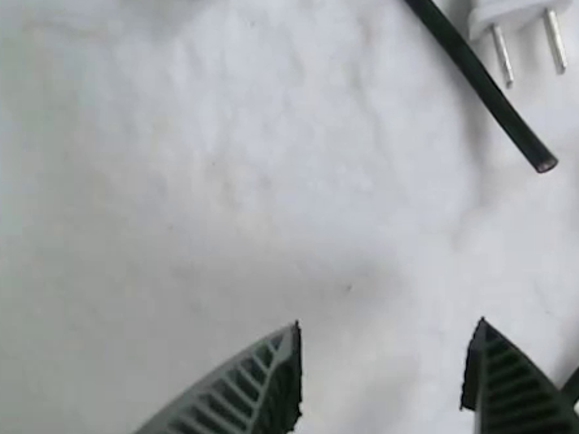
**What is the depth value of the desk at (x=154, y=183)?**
~16.4 cm

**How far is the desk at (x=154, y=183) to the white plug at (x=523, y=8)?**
~10.3 cm

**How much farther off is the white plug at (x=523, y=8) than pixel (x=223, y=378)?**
~2.7 cm

